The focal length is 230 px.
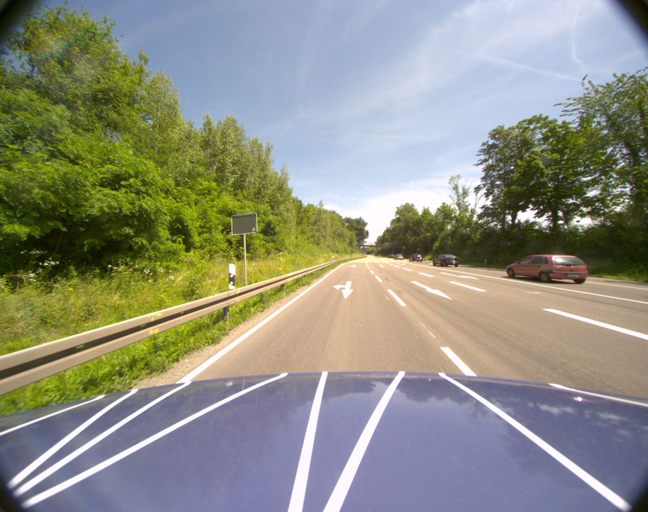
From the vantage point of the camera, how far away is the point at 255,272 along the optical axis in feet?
41.8

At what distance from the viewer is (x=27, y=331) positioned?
3.97 meters

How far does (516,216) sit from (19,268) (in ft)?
140

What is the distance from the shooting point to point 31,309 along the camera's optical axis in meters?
4.44

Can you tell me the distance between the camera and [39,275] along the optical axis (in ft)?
19.6

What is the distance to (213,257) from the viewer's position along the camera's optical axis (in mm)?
12999

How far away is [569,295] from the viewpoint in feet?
28.1

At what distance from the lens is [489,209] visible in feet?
114

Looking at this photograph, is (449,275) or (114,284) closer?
(114,284)

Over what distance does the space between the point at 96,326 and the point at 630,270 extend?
2878cm

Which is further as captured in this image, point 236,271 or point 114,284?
point 236,271

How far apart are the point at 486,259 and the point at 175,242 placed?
37.9m

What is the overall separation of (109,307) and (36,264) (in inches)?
109

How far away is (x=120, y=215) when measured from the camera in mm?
5620

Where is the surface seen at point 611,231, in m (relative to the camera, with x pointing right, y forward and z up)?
(23.23, 18.44, 2.17)

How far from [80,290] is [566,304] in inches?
536

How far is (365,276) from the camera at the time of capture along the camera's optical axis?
53.9ft

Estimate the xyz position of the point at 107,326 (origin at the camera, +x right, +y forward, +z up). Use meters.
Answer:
(-4.57, 4.78, -1.43)

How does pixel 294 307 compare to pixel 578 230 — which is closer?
pixel 294 307

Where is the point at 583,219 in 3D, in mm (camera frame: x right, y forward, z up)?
(25243, 22215, 3801)

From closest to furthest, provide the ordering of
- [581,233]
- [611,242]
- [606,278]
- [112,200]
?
[112,200] → [606,278] → [611,242] → [581,233]

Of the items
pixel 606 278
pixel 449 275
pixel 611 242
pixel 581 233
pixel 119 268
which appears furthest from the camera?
pixel 581 233

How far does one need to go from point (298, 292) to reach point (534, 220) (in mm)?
36112
